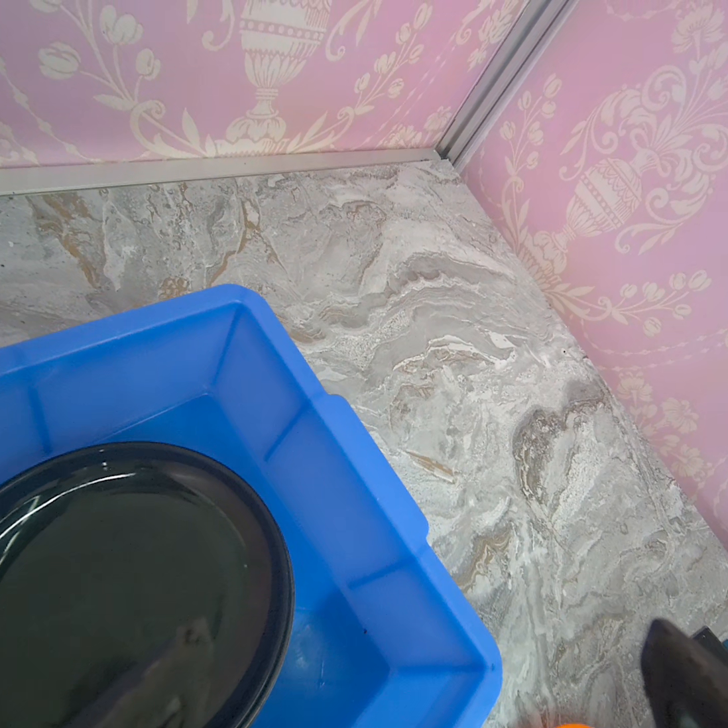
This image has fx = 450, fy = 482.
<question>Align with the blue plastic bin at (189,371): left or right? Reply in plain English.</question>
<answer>Left, judging by the image.</answer>
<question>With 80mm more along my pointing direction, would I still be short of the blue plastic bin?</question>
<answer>yes</answer>
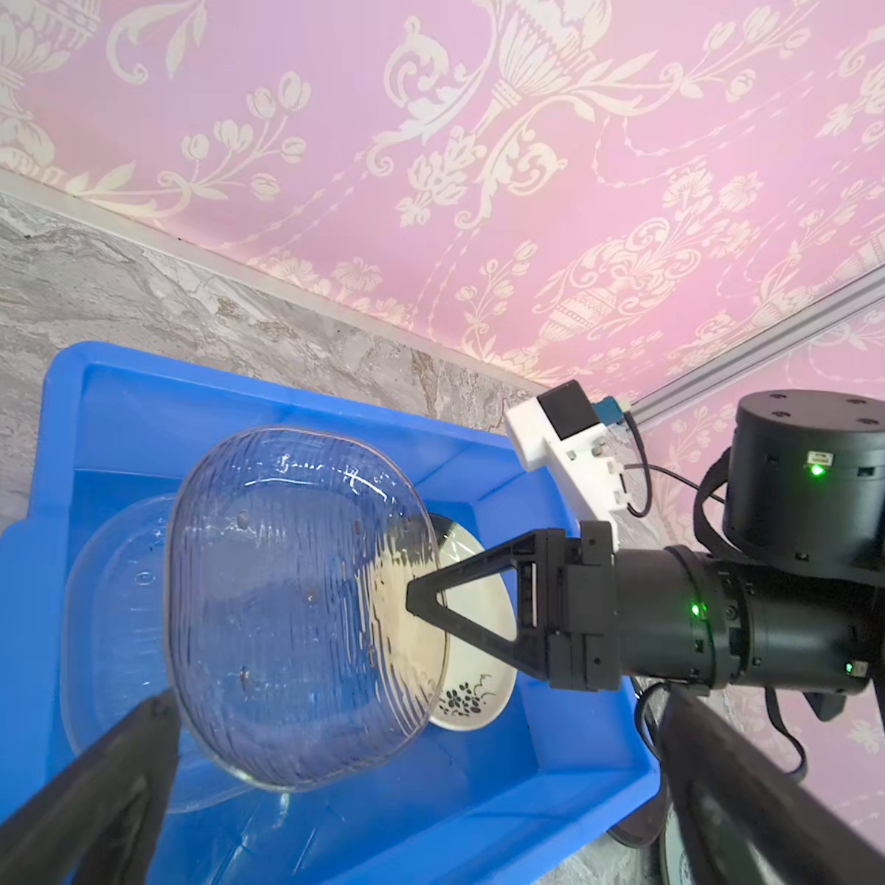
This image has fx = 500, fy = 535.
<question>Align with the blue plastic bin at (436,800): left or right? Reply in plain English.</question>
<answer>Right, judging by the image.</answer>
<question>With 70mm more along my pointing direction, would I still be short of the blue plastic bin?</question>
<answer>yes</answer>
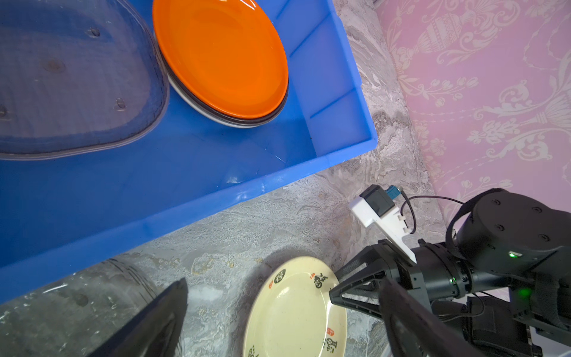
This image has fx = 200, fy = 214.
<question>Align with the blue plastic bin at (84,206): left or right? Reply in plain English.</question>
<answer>Left, judging by the image.</answer>
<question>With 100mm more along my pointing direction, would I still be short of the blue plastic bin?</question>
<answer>no</answer>
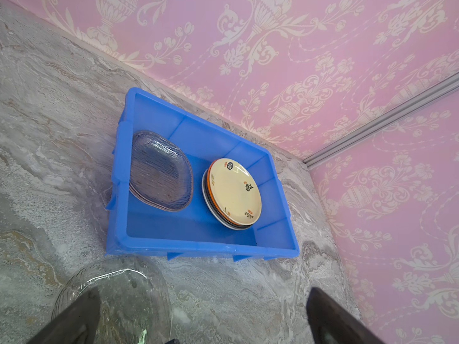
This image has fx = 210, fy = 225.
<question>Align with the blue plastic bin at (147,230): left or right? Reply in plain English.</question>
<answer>Left, judging by the image.</answer>
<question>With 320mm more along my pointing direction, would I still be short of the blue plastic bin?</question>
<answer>no</answer>
